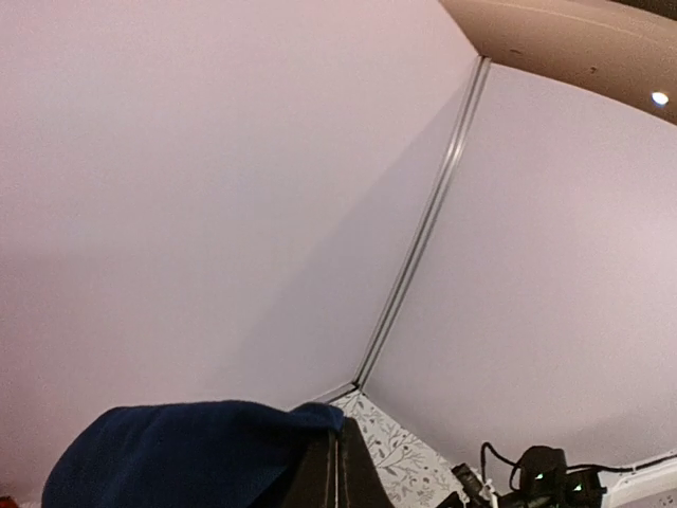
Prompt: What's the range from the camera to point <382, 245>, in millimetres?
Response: 782 millimeters

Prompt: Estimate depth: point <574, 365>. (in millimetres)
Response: 632 millimeters

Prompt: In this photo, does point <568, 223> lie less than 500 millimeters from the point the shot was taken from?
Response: nope

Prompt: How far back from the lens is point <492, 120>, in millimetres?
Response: 757 millimeters

